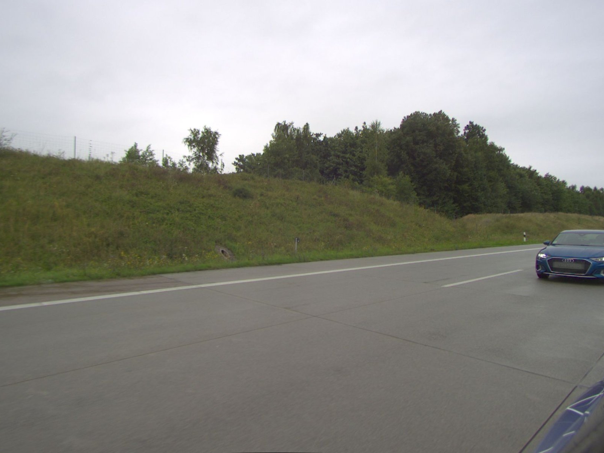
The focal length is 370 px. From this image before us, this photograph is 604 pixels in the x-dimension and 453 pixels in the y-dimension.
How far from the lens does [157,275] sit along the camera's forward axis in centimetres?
1044

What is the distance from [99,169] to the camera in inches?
816

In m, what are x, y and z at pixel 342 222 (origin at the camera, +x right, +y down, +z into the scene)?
(2.91, -0.28, 27.15)

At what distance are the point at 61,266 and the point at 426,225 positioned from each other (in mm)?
30304

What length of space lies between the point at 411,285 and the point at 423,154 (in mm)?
59404

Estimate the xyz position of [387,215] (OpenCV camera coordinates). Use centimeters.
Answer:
(740, -93, 3336)

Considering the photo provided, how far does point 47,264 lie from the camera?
12161 millimetres

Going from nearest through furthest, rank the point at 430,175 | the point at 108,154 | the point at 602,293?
the point at 602,293 < the point at 108,154 < the point at 430,175

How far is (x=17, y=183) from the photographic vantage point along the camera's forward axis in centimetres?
1615

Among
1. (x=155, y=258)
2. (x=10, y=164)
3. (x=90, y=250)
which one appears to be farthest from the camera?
(x=10, y=164)

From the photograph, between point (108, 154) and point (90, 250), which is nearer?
point (90, 250)

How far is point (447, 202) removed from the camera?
67.0m

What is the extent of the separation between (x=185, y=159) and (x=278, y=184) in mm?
10564

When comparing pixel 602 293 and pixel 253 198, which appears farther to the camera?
pixel 253 198

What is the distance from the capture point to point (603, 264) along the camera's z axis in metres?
10.4

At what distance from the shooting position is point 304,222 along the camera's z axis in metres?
24.9

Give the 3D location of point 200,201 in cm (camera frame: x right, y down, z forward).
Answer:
(-593, -138, 2150)

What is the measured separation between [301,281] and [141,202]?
1201cm

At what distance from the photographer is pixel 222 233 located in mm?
18798

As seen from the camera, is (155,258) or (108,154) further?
(108,154)

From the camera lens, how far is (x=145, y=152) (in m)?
31.7

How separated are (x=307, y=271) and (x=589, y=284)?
743cm

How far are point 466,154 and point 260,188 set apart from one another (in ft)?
172
